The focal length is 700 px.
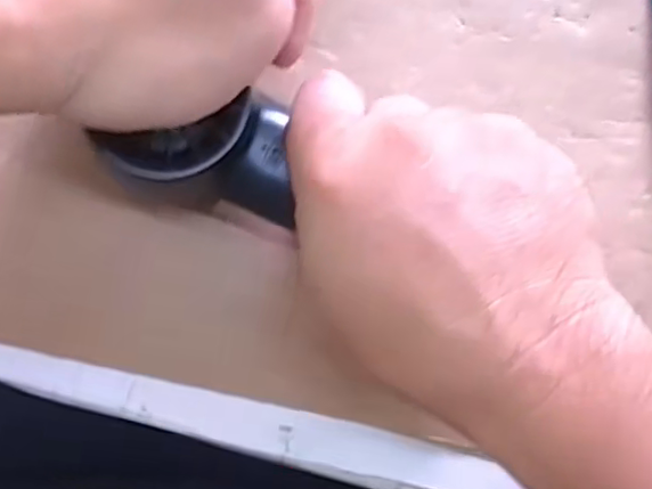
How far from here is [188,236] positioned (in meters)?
0.302

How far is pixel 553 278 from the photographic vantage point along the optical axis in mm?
210

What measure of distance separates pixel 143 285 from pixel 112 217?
0.032 metres

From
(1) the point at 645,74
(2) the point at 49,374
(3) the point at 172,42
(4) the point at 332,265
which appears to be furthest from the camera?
(1) the point at 645,74

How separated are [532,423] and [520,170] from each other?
0.078 m

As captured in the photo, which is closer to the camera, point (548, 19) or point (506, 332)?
point (506, 332)

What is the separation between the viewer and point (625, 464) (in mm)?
192

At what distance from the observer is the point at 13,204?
280mm

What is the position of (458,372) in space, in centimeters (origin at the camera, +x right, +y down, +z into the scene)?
(4.0, 3.9, 20.8)

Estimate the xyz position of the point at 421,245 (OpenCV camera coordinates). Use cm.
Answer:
(2.8, 0.1, 20.8)

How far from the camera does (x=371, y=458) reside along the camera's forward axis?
0.294 metres

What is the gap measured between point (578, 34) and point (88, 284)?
233 millimetres

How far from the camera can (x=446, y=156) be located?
0.218 meters

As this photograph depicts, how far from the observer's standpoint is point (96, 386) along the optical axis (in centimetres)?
28.2

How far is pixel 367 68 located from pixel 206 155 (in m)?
0.099

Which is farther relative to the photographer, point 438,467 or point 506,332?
point 438,467

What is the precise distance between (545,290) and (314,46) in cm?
14.9

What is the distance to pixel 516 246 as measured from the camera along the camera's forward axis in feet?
0.692

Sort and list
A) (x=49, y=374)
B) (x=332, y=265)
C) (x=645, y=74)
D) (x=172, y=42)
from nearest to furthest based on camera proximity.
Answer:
(x=172, y=42)
(x=332, y=265)
(x=49, y=374)
(x=645, y=74)

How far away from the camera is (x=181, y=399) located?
0.286 metres

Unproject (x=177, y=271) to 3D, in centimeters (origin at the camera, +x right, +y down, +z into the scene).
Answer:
(-6.5, 1.2, 30.1)
